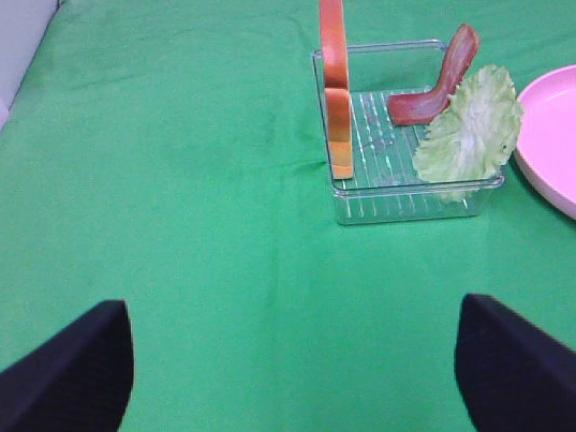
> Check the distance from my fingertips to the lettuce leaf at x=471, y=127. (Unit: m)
0.380 meters
